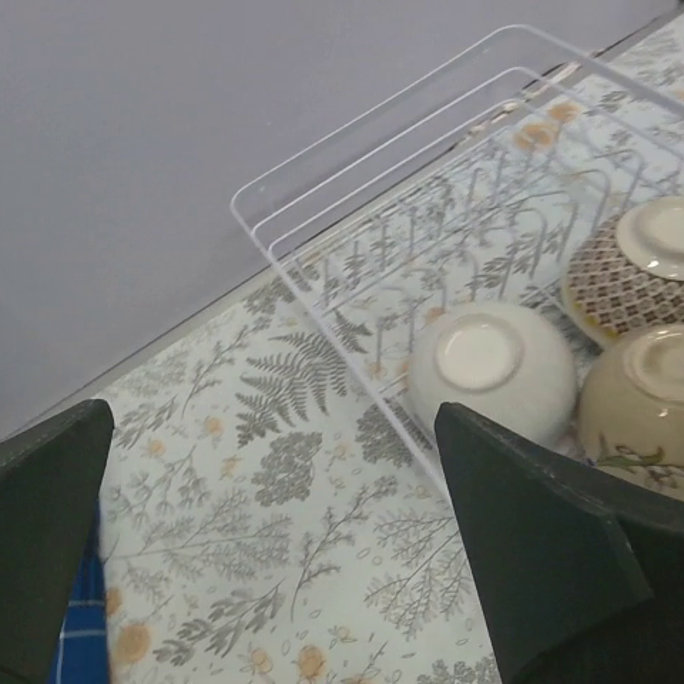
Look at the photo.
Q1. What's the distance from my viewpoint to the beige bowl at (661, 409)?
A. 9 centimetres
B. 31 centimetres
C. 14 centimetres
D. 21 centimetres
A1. B. 31 centimetres

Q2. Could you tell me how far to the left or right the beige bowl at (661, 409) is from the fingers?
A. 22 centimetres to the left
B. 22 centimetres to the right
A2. B. 22 centimetres to the right

